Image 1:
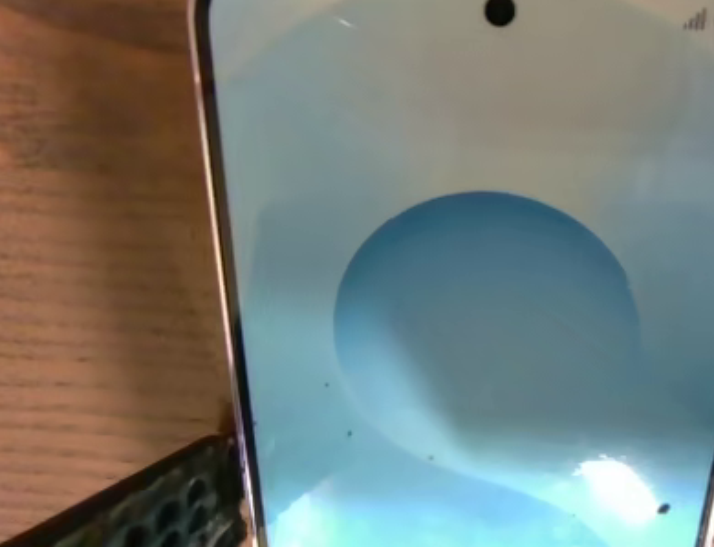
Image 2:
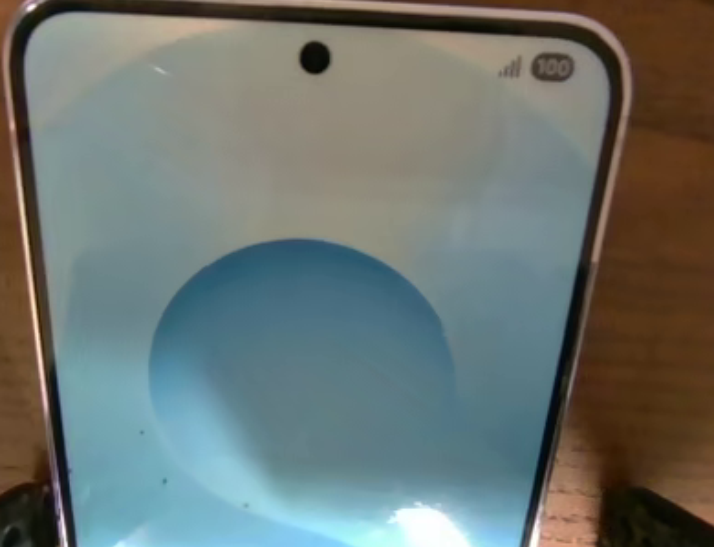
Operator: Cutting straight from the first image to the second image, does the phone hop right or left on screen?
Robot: left
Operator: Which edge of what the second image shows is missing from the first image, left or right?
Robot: right
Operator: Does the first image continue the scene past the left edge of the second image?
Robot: yes
